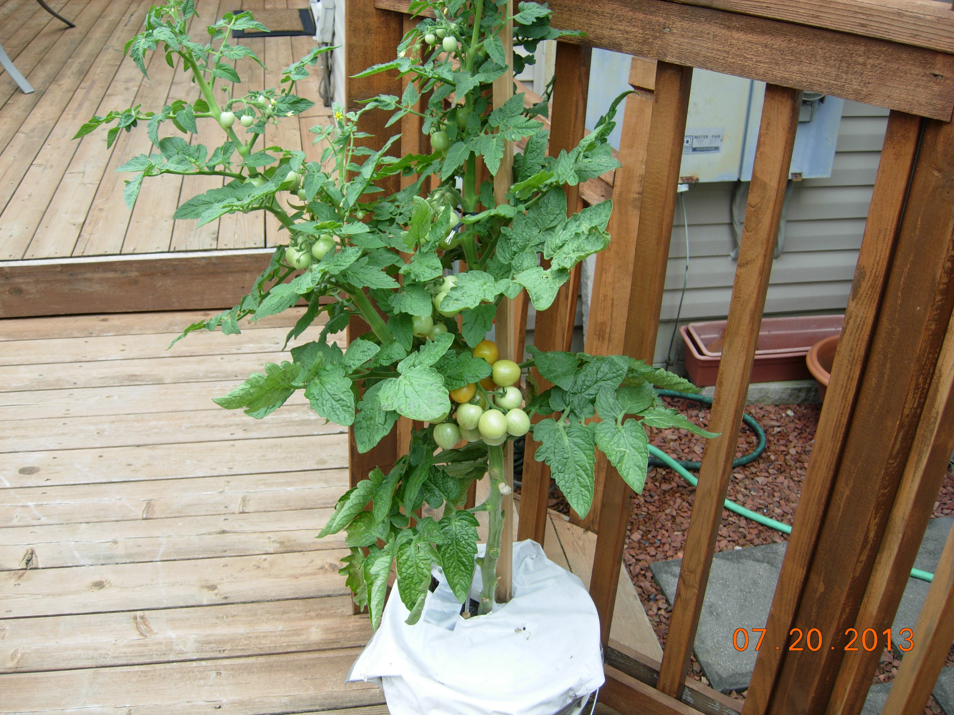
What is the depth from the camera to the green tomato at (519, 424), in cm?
121.0
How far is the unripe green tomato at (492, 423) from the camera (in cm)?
124.5
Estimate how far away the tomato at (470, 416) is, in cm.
125.5
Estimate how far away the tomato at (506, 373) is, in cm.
113.5
